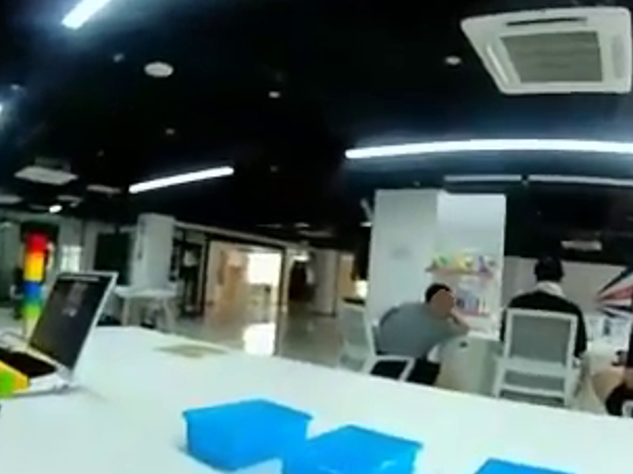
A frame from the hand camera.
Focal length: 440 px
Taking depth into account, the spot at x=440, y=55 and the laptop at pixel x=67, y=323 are 276 cm apart.
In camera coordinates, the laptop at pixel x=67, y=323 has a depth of 88 cm.
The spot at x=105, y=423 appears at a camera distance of 62 cm.
